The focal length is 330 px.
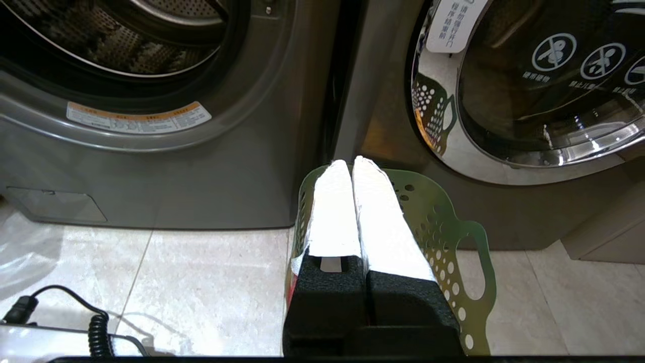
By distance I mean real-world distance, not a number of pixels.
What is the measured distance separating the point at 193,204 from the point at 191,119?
0.767ft

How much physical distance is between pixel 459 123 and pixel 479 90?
0.06 metres

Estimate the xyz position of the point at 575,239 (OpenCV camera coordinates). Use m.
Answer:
(0.721, 0.175, 0.916)

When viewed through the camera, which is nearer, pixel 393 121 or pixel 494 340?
pixel 393 121

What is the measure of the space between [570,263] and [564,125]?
57.2 cm

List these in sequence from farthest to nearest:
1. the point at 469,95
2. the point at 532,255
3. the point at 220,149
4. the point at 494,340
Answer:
the point at 532,255
the point at 494,340
the point at 220,149
the point at 469,95

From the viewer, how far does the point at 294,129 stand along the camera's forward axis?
0.61 meters

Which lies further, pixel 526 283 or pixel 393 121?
pixel 526 283

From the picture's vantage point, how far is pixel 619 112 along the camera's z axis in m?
0.55

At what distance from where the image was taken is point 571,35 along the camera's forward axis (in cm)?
43.9

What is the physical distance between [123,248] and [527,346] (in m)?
1.00

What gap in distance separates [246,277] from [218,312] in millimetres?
98

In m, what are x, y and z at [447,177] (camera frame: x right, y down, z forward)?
(0.252, -0.004, 0.661)

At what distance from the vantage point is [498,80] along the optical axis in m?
0.49

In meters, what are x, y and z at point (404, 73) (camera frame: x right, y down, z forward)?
(0.121, -0.158, 0.487)

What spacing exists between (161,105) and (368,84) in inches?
14.36

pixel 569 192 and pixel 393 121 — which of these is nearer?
pixel 393 121

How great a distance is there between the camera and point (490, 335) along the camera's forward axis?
0.77 m

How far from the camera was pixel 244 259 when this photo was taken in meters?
0.80

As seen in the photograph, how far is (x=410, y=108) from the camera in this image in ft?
1.74

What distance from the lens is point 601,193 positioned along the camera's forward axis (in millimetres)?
728

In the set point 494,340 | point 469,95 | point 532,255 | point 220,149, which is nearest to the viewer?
point 469,95

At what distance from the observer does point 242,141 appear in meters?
0.61
